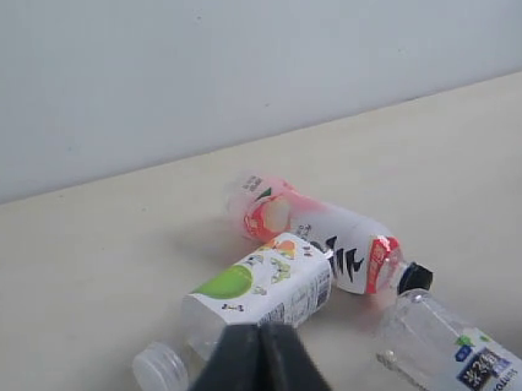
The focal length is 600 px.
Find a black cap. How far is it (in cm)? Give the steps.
Location: (417, 277)
Opposite edges: (402, 276), (430, 288)
Span in the image = sqrt((430 - 402)^2 + (288 - 276)^2) = 30 px
Actual span: about 2.7 cm
Depth = focal length * actual span / span in the image = 600 * 2.7 / 30 = 54.0 cm
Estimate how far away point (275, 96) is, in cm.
74.5
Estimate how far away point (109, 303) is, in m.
0.518
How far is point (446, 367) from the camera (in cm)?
41.0
